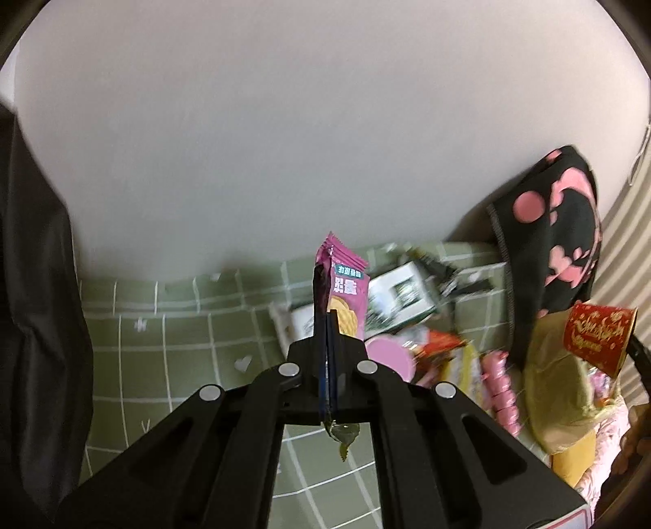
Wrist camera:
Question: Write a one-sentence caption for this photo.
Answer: A black gripper holds up a slim pink packet above a green checked cloth, with a pile of assorted items behind it.

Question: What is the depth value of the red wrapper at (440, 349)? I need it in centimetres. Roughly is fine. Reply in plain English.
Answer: Relative to the camera, the red wrapper at (440, 349) sits at a depth of 21 centimetres.

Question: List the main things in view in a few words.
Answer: Black gripper, pink packet, green checked cloth, black-and-pink fabric, assorted packets, pale wall

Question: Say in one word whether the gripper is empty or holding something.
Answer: Holding

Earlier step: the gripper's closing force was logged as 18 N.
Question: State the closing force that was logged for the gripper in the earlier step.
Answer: The logged closing force was 18 N.

